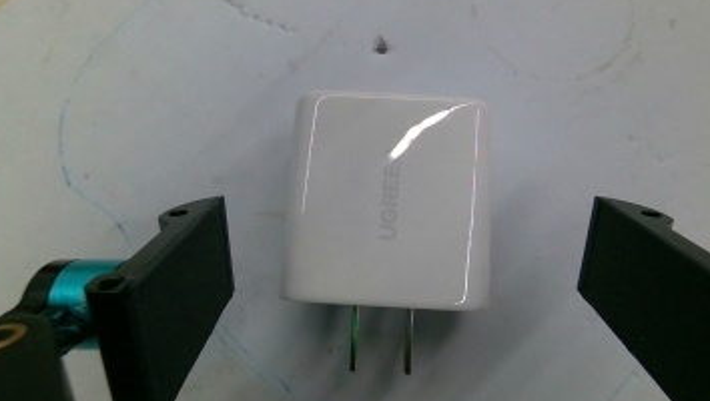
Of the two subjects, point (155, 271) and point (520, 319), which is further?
point (520, 319)

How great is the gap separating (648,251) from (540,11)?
0.09 m

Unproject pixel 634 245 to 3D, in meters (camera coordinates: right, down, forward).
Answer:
(0.053, 0.008, 0.080)

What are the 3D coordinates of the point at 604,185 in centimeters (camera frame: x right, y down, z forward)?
(7.2, -0.4, 12.3)

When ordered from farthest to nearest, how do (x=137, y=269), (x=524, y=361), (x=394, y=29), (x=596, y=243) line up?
1. (x=394, y=29)
2. (x=524, y=361)
3. (x=596, y=243)
4. (x=137, y=269)

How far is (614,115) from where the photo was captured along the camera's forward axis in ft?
0.42

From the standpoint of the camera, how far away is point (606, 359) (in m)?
0.11

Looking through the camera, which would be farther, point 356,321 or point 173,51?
point 173,51

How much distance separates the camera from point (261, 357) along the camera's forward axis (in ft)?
0.38

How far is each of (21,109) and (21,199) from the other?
28 millimetres

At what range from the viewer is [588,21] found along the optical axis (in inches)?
5.26

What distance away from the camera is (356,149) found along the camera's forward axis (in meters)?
0.10

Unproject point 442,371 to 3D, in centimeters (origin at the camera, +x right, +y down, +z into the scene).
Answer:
(2.3, 4.6, 11.4)

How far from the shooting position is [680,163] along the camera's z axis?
0.406ft

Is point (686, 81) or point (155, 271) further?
point (686, 81)

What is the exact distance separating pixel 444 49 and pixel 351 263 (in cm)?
7.7

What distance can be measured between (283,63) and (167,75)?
35mm

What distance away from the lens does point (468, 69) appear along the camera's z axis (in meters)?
0.13

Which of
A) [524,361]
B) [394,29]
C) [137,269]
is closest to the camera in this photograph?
[137,269]

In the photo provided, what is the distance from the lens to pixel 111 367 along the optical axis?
6.4cm

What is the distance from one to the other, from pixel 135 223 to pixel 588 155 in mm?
132

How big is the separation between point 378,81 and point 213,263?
0.240 ft

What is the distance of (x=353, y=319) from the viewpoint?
0.324 feet
